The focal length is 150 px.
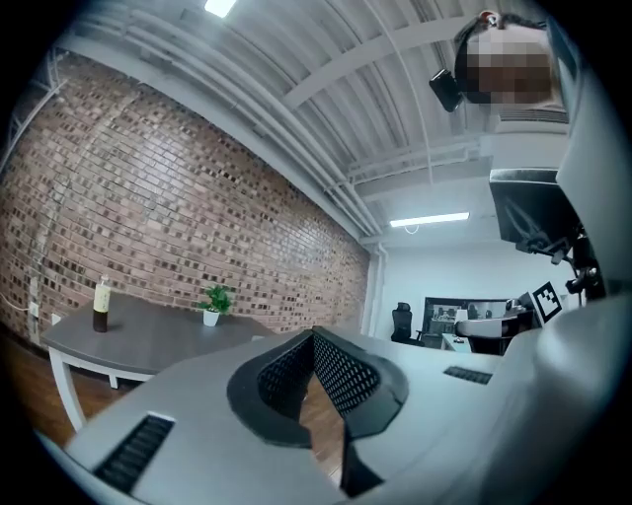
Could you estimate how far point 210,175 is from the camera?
41.17 inches

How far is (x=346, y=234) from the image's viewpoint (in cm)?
281.0

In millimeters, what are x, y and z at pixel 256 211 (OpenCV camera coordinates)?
(-592, -400, 1408)

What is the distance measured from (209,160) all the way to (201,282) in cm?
105.0

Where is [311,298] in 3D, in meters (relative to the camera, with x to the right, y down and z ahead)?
(-0.055, 0.651, 2.006)

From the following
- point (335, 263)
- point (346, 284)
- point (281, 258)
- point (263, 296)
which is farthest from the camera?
point (346, 284)

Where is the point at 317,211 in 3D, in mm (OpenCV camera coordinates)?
(29, -593, 2164)

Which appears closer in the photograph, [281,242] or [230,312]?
[230,312]

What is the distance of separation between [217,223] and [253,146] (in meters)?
0.927

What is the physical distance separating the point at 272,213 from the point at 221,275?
2.664 ft

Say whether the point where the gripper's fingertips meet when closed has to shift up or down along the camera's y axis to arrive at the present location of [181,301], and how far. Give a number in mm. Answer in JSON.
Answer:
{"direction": "down", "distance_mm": 325}

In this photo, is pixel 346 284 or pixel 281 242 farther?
pixel 346 284

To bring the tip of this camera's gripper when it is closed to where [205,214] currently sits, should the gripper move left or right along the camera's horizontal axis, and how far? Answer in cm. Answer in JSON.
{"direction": "left", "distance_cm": 90.2}

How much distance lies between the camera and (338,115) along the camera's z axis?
4.426 feet

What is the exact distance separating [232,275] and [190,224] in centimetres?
55.4

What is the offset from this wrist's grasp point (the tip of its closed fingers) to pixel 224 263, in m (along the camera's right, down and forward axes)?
(-0.785, 0.053, 1.051)

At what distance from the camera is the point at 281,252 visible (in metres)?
1.648

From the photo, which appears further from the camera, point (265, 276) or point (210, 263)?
point (265, 276)

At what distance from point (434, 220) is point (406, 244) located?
1.045 metres

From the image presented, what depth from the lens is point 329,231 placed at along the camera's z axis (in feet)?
7.791

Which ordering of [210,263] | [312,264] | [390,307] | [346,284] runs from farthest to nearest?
[390,307] > [346,284] > [312,264] > [210,263]

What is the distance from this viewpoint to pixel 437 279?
263.9 centimetres

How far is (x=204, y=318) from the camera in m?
0.783

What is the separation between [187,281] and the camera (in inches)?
36.18

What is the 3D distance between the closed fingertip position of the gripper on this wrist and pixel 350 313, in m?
3.118

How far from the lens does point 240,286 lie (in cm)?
126.4

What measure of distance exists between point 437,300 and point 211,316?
371.4 cm
